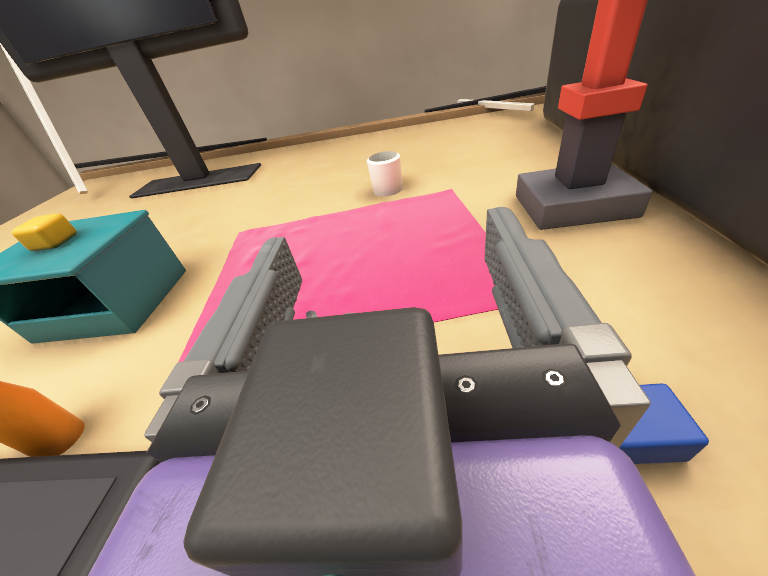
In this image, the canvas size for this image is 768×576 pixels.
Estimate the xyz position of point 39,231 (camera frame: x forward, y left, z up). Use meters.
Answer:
(0.327, 0.355, 0.058)

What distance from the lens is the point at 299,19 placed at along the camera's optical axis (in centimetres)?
117.9

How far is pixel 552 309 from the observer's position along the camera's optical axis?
0.299ft

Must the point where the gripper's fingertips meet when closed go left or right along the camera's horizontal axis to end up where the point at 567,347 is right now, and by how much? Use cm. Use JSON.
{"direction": "right", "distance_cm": 3.9}

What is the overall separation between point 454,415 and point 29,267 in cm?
45.1

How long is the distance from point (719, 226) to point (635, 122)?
0.183 metres

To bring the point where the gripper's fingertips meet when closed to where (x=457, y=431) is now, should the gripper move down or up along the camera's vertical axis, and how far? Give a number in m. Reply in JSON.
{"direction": "down", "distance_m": 0.047}

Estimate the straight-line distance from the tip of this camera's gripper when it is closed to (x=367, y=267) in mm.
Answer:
234

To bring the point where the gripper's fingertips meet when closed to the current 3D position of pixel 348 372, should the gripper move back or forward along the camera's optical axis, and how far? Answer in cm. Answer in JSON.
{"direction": "back", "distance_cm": 10.9}

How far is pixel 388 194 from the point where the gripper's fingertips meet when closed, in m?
0.405

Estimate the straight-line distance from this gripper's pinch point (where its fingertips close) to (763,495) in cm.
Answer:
24.5

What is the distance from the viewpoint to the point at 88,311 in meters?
0.405

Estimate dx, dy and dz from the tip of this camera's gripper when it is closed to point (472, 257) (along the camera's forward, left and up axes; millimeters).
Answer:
(215, -102, 16)

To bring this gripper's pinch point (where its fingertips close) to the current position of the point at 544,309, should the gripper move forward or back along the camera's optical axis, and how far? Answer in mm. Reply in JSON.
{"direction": "back", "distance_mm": 64}

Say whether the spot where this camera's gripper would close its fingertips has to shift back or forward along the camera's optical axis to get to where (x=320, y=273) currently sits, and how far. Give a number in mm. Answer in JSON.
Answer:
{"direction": "forward", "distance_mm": 239}

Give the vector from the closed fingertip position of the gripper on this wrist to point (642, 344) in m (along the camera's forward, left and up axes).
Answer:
(0.096, -0.205, -0.065)

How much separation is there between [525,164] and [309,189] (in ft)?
1.304

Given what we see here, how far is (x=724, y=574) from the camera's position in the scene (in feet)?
0.502

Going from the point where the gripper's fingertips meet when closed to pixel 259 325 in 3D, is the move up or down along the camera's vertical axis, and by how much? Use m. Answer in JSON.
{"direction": "down", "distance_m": 0.034}

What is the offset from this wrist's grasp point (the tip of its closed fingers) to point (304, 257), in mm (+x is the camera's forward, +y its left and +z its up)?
(270, 108, 21)
